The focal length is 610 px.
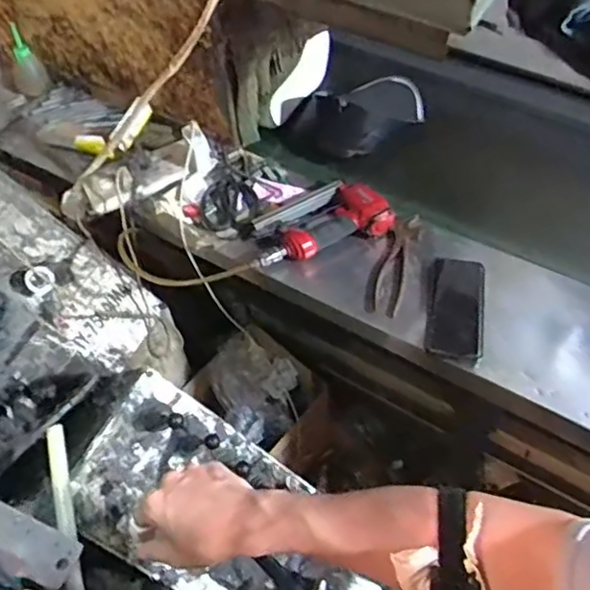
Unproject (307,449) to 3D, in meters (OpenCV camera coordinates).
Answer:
(0.026, 0.308, 1.219)

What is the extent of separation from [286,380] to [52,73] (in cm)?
67.3

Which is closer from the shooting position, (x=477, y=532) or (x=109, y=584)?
(x=477, y=532)

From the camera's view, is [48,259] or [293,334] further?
[293,334]

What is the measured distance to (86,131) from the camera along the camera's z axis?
98.9 centimetres

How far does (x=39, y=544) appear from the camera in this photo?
511 millimetres

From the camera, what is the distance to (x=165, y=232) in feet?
2.955

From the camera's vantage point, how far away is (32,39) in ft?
3.294

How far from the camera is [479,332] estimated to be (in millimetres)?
757

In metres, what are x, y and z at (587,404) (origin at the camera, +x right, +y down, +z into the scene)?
(0.334, 0.125, 0.698)

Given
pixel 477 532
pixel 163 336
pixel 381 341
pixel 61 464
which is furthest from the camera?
pixel 163 336

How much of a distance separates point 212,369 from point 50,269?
34.0 cm

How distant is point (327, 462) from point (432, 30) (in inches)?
33.45

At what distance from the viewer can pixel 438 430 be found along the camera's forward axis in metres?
1.201

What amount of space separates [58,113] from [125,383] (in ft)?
1.684

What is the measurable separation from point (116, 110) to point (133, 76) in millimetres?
85

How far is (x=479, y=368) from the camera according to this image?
29.31 inches

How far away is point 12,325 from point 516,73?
2.602 feet

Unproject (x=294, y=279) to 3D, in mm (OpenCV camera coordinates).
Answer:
(-1, -22, 848)

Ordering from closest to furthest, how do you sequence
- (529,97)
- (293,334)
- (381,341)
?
(381,341), (529,97), (293,334)

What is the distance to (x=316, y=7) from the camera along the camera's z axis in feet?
2.340

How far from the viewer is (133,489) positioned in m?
0.728

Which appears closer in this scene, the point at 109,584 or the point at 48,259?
the point at 109,584
